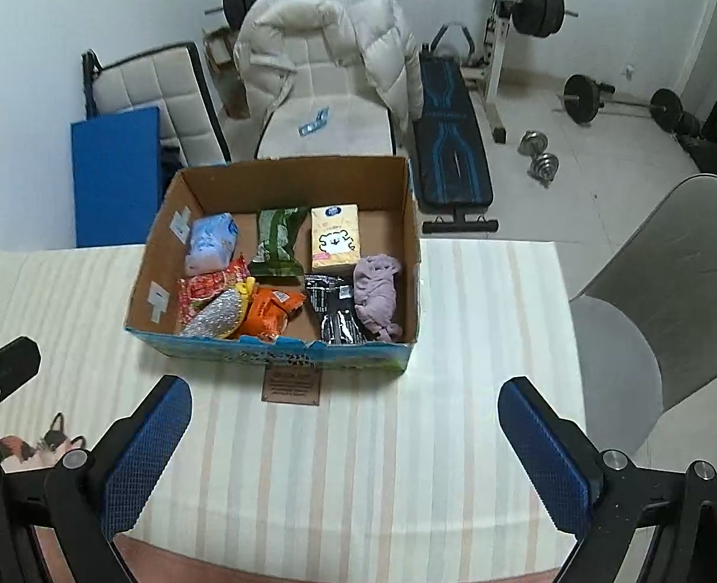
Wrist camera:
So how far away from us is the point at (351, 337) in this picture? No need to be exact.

About 17 inches.

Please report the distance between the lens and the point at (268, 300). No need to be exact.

About 17 inches.

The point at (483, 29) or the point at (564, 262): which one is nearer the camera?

The point at (564, 262).

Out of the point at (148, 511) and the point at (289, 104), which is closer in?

The point at (148, 511).

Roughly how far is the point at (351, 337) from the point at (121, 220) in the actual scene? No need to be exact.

About 32 inches.

